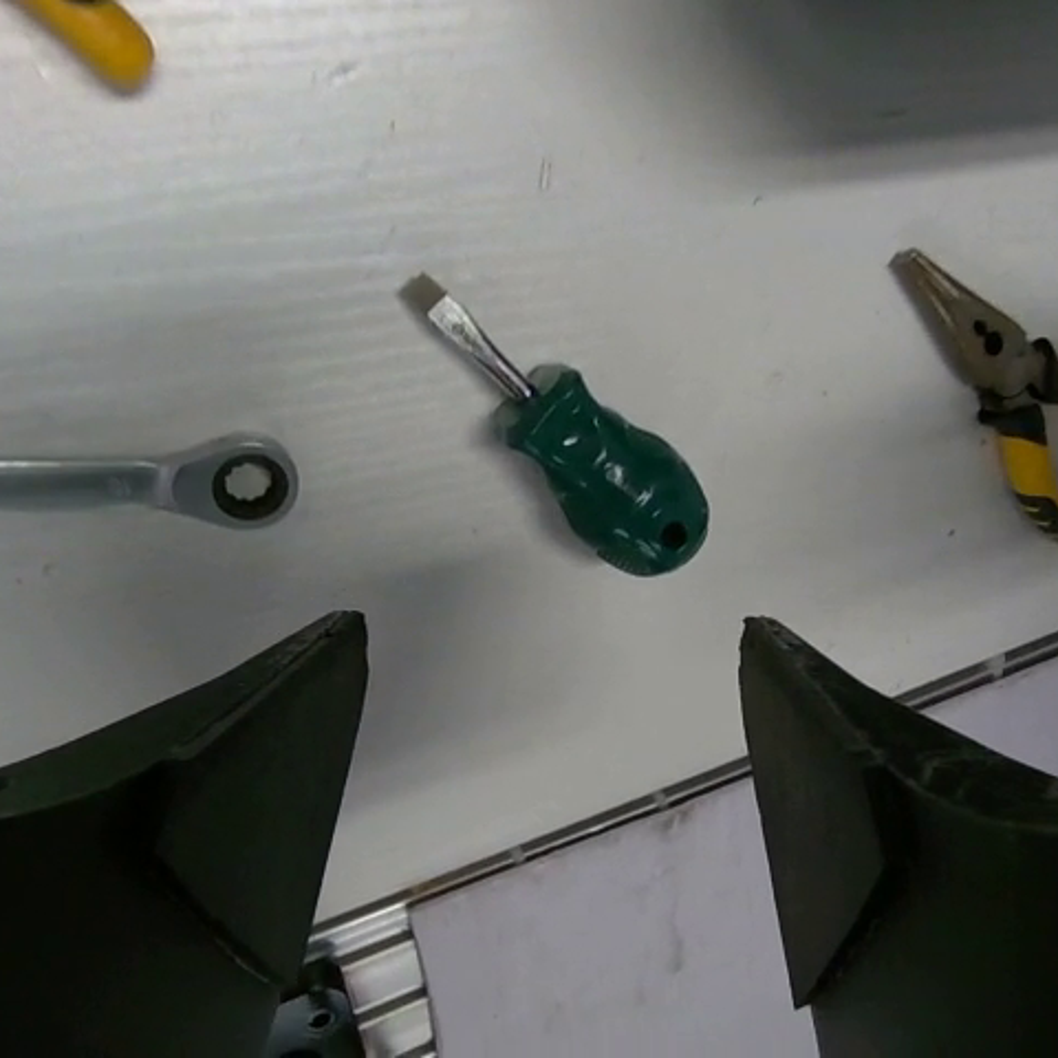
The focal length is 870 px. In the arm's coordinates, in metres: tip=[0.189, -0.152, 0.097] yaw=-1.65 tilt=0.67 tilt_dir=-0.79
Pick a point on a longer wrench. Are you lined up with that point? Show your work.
Longer wrench: pixel (236, 483)
Going straight down, the gripper lands at: (411, 489)
Error right in the picture ≈ -0.041 m
Error up in the picture ≈ 0.008 m
Picture right, in the arm's axes = (cos(yaw), sin(yaw)) = (cos(-1.65), sin(-1.65)) = (-0.079, -0.997)
Picture up, in the arm's axes = (-sin(yaw), cos(yaw)) = (0.997, -0.079)
Move = error right × picture right + error up × picture up = -0.041 × (-0.079, -0.997) + 0.008 × (0.997, -0.079) = (0.011, 0.040) m
Goal = tip + move = (0.189, -0.152) + (0.011, 0.040) = (0.200, -0.112) m
Length of the move = √(0.011² + 0.040²) = 0.041 m
Lined up (within 0.02 m)? 0.041 ≥ 0.02, so no
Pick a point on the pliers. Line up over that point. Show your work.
Pliers: pixel (1017, 375)
Going straight down, the gripper lands at: (411, 489)
Error right in the picture ≈ 0.199 m
Error up in the picture ≈ 0.013 m
Picture right, in the arm's axes = (cos(yaw), sin(yaw)) = (cos(-1.65), sin(-1.65)) = (-0.079, -0.997)
Picture up, in the arm's axes = (-sin(yaw), cos(yaw)) = (0.997, -0.079)
Move = error right × picture right + error up × picture up = 0.199 × (-0.079, -0.997) + 0.013 × (0.997, -0.079) = (-0.003, -0.199) m
Goal = tip + move = (0.189, -0.152) + (-0.003, -0.199) = (0.186, -0.351) m
Length of the move = √((-0.003)² + (-0.199)²) = 0.199 m
Lined up to begin with (within 0.02 m)? 0.199 ≥ 0.02, so no
